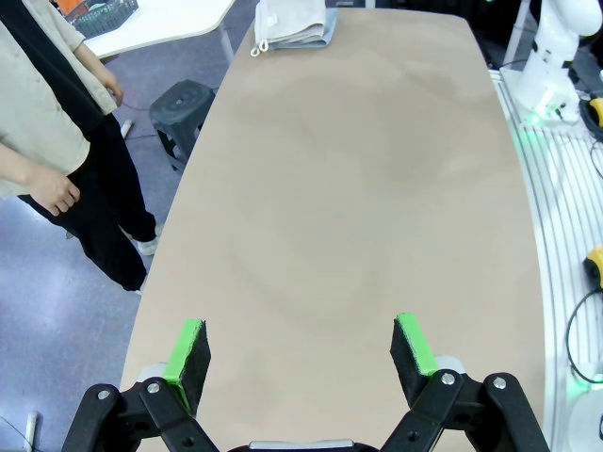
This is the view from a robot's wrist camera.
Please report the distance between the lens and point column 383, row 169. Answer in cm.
53.4cm

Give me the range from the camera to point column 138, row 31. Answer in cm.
94.4cm

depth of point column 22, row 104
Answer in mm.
546mm

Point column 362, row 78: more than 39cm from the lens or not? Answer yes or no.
yes

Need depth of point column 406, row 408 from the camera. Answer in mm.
371mm

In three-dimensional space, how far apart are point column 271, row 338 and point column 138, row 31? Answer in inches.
43.6in

